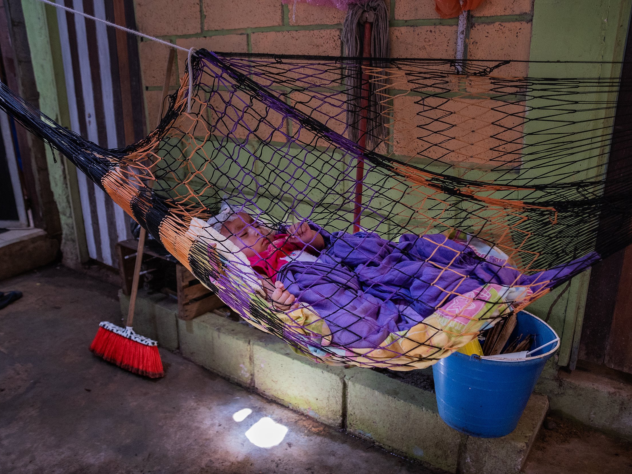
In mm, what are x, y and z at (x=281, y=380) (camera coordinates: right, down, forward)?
(-134, 556, 1873)

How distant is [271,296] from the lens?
4.07 ft

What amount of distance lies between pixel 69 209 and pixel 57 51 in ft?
3.15

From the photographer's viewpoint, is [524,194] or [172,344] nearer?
[524,194]

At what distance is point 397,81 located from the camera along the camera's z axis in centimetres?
170

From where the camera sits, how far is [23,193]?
10.5 ft

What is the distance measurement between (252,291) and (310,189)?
28.0 inches

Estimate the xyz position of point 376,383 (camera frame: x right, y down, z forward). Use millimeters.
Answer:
(209, 504, 1670)

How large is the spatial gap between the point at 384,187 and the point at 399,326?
73 centimetres

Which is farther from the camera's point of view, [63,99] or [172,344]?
[63,99]

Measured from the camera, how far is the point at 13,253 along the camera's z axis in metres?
3.04

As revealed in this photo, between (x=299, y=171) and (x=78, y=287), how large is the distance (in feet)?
5.81

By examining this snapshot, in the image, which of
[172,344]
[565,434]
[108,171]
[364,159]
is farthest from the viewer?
[172,344]

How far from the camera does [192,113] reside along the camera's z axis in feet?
5.64

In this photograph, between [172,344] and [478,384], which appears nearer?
[478,384]

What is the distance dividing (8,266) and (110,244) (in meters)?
0.68

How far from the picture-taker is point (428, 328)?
43.1 inches

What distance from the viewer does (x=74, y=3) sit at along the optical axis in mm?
2605

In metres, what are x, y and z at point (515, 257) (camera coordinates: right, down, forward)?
(0.58, 0.06, 1.42)

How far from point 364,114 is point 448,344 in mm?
967

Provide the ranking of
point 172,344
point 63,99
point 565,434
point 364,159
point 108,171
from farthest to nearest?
point 63,99 → point 172,344 → point 565,434 → point 108,171 → point 364,159

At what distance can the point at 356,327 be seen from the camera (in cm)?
116

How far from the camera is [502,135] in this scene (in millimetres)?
1564
